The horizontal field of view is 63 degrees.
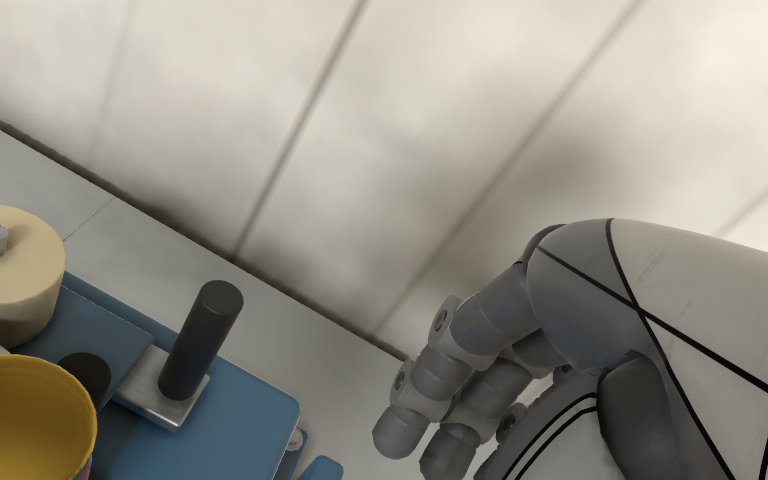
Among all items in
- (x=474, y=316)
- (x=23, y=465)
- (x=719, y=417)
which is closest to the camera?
(x=719, y=417)

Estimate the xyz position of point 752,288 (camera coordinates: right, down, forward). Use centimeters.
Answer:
(4.4, 0.6, 7.5)

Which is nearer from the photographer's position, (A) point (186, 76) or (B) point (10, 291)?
(B) point (10, 291)

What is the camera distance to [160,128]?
526mm

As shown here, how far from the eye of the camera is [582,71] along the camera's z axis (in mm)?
421

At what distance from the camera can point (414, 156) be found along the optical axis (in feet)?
1.592

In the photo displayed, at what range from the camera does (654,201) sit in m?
0.460

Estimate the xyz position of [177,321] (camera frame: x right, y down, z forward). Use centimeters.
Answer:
(-15.6, 6.2, 47.5)

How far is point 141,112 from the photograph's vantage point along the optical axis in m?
0.521

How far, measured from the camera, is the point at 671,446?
0.075 metres

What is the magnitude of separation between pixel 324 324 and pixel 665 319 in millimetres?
476

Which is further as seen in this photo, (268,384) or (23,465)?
(268,384)

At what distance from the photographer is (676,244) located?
0.316 ft

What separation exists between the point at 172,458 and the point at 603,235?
0.289m

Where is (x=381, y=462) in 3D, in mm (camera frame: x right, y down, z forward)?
(-2, 169, 477)

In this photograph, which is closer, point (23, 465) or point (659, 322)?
point (659, 322)

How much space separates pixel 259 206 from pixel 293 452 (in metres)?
0.215

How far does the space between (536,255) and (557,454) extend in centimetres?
5.4

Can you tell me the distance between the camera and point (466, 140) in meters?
0.468

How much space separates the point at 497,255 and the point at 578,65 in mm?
166

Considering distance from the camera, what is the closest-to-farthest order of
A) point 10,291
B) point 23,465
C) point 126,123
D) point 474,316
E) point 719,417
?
point 719,417 → point 474,316 → point 23,465 → point 10,291 → point 126,123

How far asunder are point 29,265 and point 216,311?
0.094 meters

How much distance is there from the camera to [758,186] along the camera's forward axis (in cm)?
43.7
